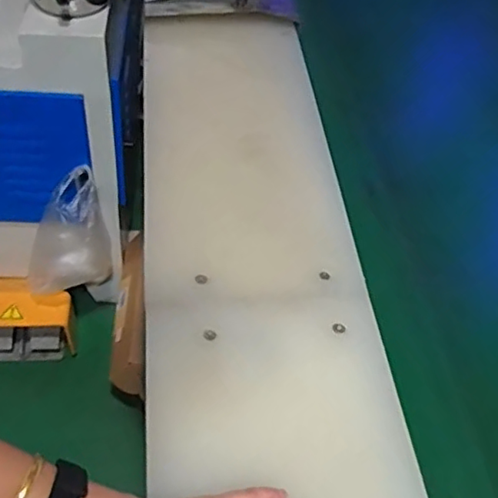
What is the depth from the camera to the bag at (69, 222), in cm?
122.6
